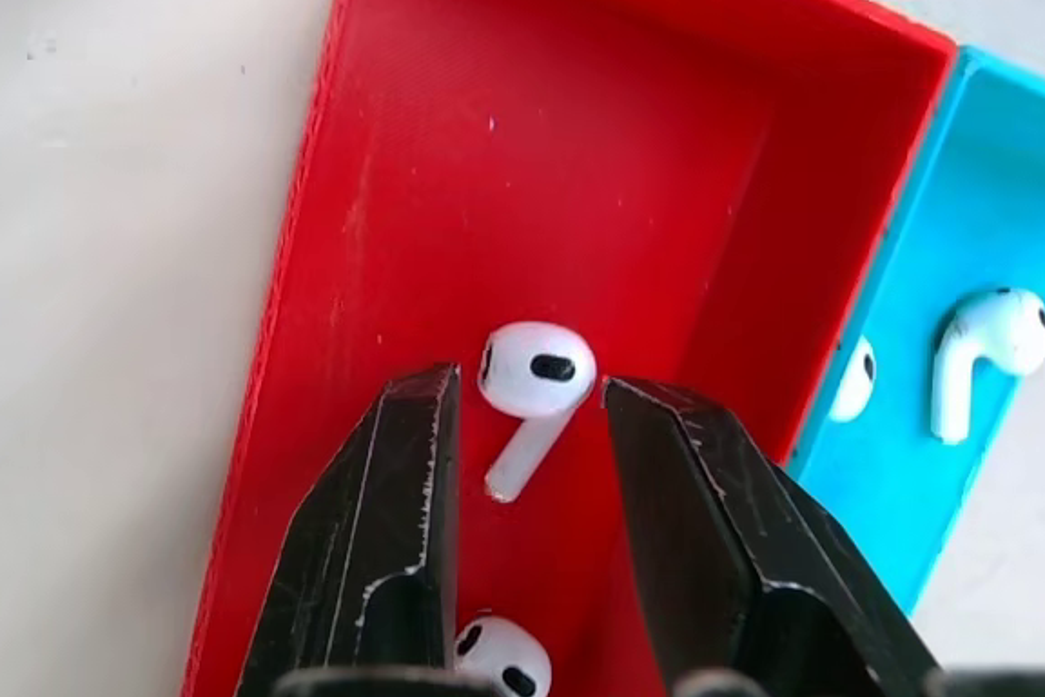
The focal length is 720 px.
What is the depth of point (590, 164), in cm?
11.2
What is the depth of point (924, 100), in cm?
8.8
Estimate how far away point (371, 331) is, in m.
0.112
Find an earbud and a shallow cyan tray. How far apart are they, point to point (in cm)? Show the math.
Earbud: pixel (1002, 327), depth ≈ 13.0 cm
Shallow cyan tray: pixel (982, 222), depth ≈ 12.8 cm
Gap in the image plane ≈ 2.0 cm
Depth gap = 13.0 - 12.8 = 0.2 cm
Distance = √(gap in the image plane² + depth gap²) = √(2.0² + 0.2²) = 2.0 cm
